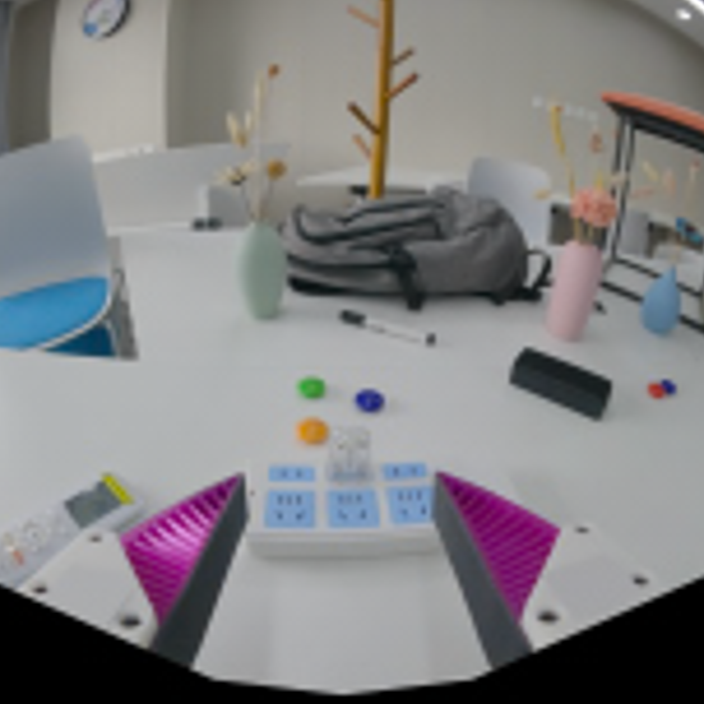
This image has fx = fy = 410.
pixel <113, 368> camera depth ... 0.5 m
pixel <530, 39> camera depth ... 2.0 m
pixel <368, 94>-pixel <215, 145> closer to camera ... Pixel <215, 145>
